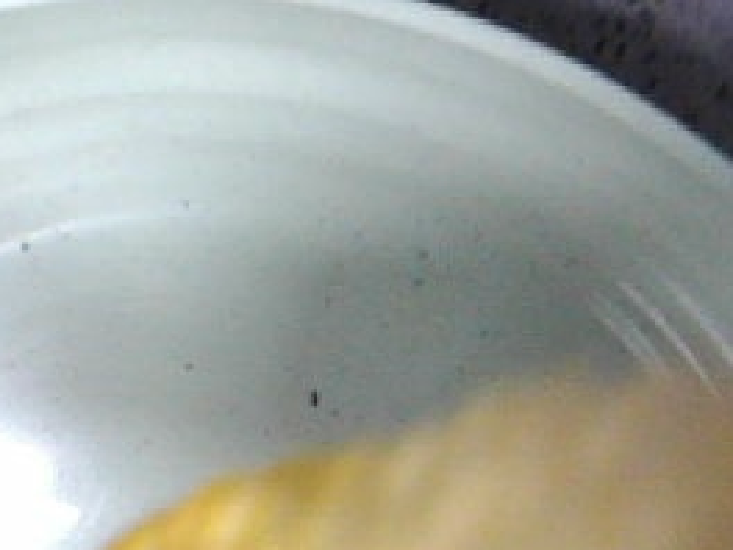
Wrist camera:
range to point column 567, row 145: 16.4 cm
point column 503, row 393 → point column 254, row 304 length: 3.4 cm
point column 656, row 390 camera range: 17.3 cm
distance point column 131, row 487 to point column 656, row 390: 6.9 cm
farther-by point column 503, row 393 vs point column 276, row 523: 8.2 cm
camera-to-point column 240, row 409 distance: 18.2 cm
